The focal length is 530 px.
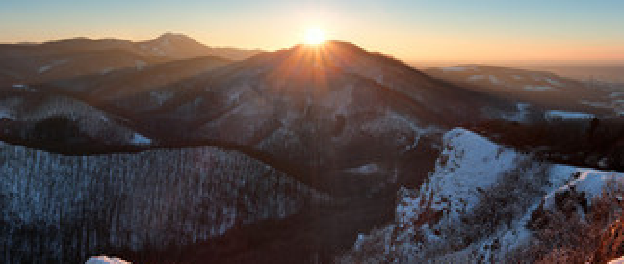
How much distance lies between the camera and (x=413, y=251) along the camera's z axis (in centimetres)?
3831

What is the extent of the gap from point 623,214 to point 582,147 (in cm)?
2769

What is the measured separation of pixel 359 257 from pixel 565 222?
22.6m

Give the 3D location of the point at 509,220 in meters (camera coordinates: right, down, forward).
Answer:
(13.05, 5.94, 34.69)

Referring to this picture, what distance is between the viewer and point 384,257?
41264mm

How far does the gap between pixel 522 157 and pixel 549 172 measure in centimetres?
376

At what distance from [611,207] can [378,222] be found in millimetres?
45934

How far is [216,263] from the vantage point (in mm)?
74611

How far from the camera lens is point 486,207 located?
37.6 metres

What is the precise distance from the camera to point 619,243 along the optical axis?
14.0 m

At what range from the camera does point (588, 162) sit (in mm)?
37484

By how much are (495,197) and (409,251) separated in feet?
23.9

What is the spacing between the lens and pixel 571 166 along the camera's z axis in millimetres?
36419

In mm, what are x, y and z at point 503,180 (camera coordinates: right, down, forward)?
(14225, 3685, 39235)

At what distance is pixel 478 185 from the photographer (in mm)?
41115

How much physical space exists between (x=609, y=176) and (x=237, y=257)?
57.4m

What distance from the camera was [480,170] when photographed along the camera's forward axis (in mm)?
42943

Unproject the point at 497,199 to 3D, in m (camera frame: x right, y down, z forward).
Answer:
(13.15, 4.87, 37.27)
